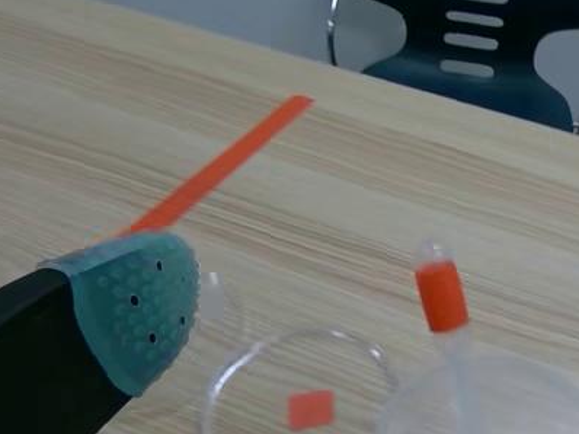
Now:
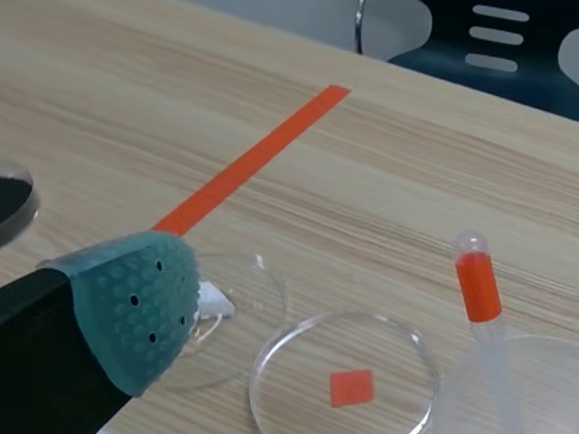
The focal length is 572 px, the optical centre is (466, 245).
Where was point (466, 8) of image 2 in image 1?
[439, 14]
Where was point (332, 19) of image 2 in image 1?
[303, 29]
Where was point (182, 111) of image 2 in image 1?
[139, 125]
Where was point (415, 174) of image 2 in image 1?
[380, 184]
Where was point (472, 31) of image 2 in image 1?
[446, 37]
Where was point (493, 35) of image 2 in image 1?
[468, 41]
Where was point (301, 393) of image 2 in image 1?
[258, 418]
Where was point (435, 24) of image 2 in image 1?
[410, 31]
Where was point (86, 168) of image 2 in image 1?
[35, 187]
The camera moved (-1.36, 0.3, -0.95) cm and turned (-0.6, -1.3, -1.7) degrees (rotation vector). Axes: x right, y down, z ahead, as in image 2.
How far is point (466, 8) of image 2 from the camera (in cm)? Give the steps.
In image 1: (439, 14)
Lens distortion: small
With the camera's turn undone = (439, 14) rotated by (0.6, 1.3, 1.7) degrees = (459, 7)
Shift in x = 459 − 466 = -7 px, too small to triangulate
Depth ≈ 112.7 cm
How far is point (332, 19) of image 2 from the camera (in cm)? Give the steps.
In image 1: (303, 29)
Lens distortion: small
With the camera's turn undone = (303, 29) rotated by (0.6, 1.3, 1.7) degrees = (323, 19)
Shift in x = 323 − 332 = -9 px, too small to triangulate
Depth ≈ 121.0 cm
